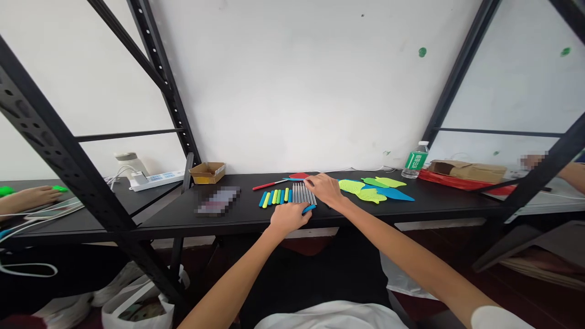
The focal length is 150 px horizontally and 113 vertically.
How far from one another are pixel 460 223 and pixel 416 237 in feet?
1.265

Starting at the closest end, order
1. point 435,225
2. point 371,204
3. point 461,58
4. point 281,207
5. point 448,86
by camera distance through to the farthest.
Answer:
point 281,207, point 371,204, point 461,58, point 448,86, point 435,225

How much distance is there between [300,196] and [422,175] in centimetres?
60.2

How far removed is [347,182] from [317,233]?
0.766m

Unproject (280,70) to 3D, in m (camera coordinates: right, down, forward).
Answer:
(-0.065, -0.523, 0.608)

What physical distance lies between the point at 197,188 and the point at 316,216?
0.504 m

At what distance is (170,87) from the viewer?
532 mm

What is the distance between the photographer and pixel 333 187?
40.2 cm

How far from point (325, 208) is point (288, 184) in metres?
0.195

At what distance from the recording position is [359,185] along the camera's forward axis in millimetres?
597

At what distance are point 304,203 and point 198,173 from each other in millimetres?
458

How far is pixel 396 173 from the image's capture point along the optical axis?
0.784 m

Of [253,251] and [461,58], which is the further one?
[461,58]

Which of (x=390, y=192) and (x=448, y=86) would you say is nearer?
(x=390, y=192)

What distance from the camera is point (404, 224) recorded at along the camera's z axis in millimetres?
1297

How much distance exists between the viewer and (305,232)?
43.22 inches

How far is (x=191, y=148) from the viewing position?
2.168 ft

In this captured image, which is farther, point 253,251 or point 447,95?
point 447,95

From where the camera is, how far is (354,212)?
355mm

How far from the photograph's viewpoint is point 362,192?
54.6 centimetres

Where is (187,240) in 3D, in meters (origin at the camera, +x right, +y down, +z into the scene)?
(-0.744, 0.688, 1.006)

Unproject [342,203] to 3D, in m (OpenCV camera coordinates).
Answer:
(0.122, 0.134, 0.378)

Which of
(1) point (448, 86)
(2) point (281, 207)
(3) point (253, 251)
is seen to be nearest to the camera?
(3) point (253, 251)
